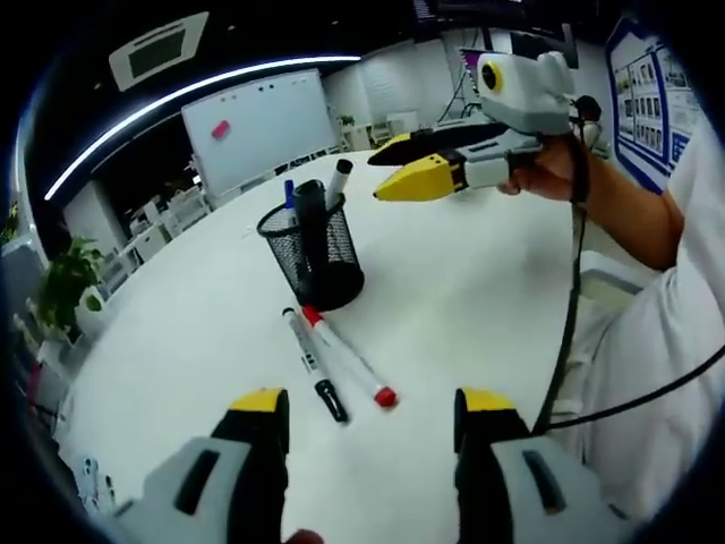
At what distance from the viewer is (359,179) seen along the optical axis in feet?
1.977

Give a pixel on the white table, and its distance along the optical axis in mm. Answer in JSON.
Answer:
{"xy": [476, 283], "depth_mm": 223}

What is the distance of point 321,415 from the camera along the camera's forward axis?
0.507 ft

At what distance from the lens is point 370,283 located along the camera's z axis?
0.260m

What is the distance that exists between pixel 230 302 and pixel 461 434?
0.327 metres

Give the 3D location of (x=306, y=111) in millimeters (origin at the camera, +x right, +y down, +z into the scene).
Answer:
(-407, -1023, 1190)

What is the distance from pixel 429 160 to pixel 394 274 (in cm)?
13.8

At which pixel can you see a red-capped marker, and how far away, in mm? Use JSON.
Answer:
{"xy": [349, 358], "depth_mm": 177}

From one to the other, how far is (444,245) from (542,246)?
12.9 centimetres

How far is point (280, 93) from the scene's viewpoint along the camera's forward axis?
3.384ft

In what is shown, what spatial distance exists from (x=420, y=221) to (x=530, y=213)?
180mm

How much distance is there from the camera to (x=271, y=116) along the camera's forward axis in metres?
1.062

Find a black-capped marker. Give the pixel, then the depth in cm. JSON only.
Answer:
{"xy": [312, 366], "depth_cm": 17.6}

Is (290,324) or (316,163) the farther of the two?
(316,163)

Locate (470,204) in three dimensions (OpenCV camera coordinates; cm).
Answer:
(16.3, -11.8, 35.8)

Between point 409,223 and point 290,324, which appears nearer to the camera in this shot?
point 290,324

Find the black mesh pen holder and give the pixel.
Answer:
[315, 256]

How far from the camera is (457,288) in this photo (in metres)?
0.225

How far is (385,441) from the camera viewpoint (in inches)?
5.16

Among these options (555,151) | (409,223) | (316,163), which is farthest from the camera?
(316,163)

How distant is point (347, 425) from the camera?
0.145 metres
